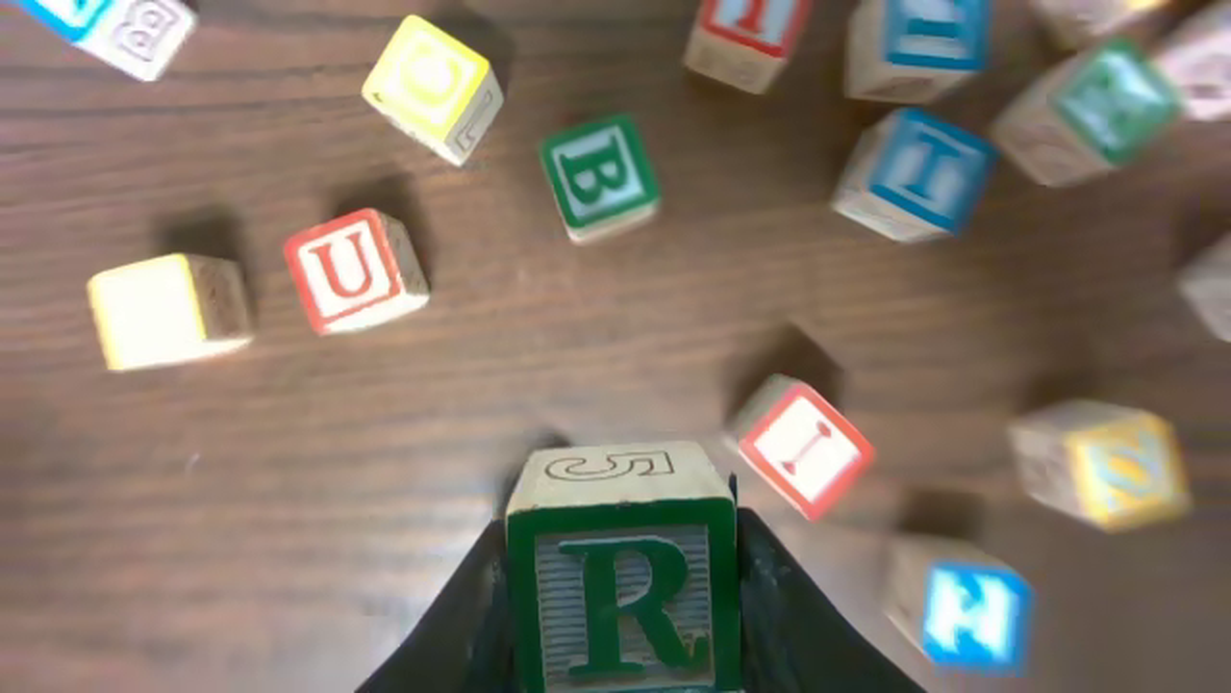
[request] Does the yellow block at (1126, 453) measure less than 2 cm from side to side? Answer yes or no.
[reply] no
[request] Straight-line distance, the yellow block at (1126, 453) to the plain-faced cube at (168, 301)?
[reply] It comes to 30.5 cm.
[request] So how far away from us is the plain-faced cube at (168, 301) in this picture?
[reply] Roughly 19.1 cm from the viewpoint.
[request] Camera-to-green-lettered cube at (604, 185) range?
[reply] I'd say 19.3 cm.
